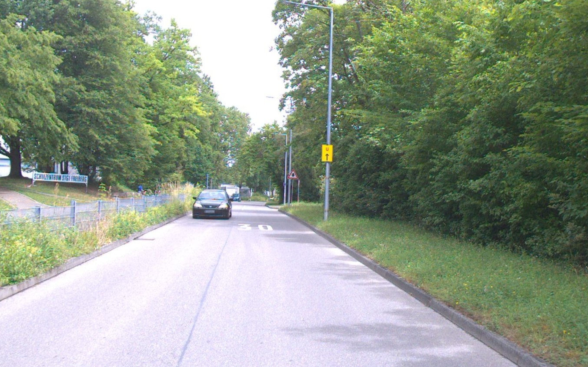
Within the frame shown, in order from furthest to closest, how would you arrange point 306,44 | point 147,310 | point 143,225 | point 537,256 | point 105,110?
point 105,110, point 306,44, point 143,225, point 537,256, point 147,310

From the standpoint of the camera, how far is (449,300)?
341 inches

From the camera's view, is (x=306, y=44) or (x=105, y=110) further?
(x=105, y=110)

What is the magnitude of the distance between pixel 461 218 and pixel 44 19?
38.3 metres

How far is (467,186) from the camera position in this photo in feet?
47.6

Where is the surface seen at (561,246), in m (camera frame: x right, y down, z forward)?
(4.46, 1.00, 11.47)

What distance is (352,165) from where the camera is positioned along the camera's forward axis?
2835 centimetres

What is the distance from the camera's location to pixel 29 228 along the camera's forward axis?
1167 cm

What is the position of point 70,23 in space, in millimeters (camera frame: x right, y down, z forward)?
(-15519, -10608, 49985)

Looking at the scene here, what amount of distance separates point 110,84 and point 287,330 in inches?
1800

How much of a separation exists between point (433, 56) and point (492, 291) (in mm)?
13033

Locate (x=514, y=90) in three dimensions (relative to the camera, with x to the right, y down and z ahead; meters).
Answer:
(3.98, -1.61, 12.47)

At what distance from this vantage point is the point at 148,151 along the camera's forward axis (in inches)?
2177

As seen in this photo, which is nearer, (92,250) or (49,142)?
(92,250)

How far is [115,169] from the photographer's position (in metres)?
53.8

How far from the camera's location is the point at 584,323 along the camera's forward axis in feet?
20.0

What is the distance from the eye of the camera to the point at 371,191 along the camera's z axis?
26830 millimetres

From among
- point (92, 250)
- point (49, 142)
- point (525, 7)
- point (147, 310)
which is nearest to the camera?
point (147, 310)

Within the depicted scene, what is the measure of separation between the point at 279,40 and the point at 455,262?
22927mm

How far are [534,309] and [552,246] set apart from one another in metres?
5.59

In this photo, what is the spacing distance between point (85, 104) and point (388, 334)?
46.3 m

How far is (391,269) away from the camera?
12.1 meters

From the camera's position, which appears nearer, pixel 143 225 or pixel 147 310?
pixel 147 310
